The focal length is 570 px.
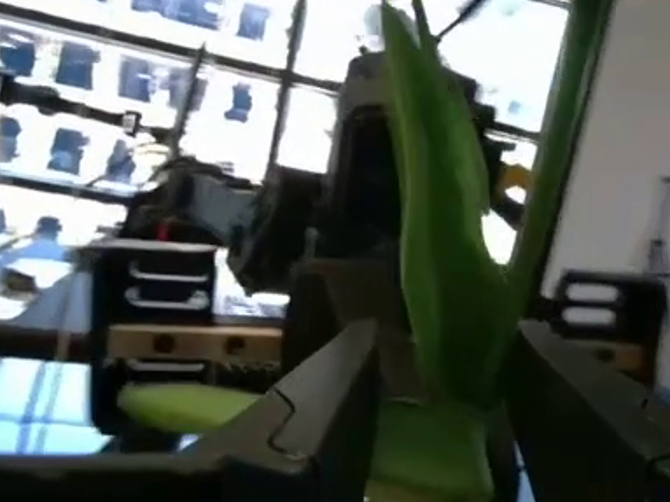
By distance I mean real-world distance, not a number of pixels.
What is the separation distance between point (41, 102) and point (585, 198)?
303.6cm

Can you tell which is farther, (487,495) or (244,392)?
(244,392)

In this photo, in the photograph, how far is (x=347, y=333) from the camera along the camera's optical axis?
0.316 feet

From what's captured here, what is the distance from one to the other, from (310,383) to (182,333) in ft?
0.366

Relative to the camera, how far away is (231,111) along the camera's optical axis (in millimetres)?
3326

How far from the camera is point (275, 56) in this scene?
10.506 ft

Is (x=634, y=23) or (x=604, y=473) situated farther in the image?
(x=634, y=23)

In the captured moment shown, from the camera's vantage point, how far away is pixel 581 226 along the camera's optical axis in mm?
3330

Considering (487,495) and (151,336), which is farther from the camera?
(151,336)

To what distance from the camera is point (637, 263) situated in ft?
10.807

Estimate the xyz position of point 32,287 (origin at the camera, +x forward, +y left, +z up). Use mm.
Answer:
(1086, 544, -66)

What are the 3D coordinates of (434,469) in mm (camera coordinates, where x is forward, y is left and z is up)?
(114, -20, -44)

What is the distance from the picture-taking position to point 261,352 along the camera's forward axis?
180mm

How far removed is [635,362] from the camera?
0.594ft

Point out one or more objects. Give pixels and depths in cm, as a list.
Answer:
- long leaf (448, 326): 11.1 cm

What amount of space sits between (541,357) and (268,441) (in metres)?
0.044

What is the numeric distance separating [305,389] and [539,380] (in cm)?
3.7

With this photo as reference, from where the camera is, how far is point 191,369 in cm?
17.9
